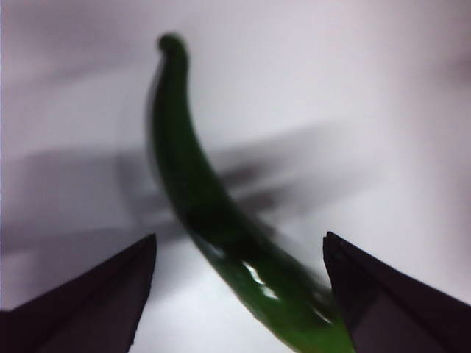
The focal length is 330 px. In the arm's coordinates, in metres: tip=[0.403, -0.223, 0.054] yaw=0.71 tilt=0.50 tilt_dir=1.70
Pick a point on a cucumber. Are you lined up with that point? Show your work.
Cucumber: pixel (221, 234)
Going straight down, the gripper lands at: (237, 242)
Offset right in the picture ≈ -0.007 m
Offset up in the picture ≈ 0.003 m
Picture right, in the arm's axes = (cos(yaw), sin(yaw)) = (cos(0.71), sin(0.71)) = (0.758, 0.652)
Picture up, in the arm's axes = (-sin(yaw), cos(yaw)) = (-0.652, 0.758)
Move = offset right · picture right + offset up · picture up = -0.007 · (0.758, 0.652) + 0.003 · (-0.652, 0.758) = (-0.007, -0.002) m
Target = tip + move = (0.403, -0.223) + (-0.007, -0.002) = (0.396, -0.225) m
Length of the move = √((-0.007)² + (-0.002)²) = 0.007 m
Lined up (within 0.02 m)? 0.007 < 0.02, so yes
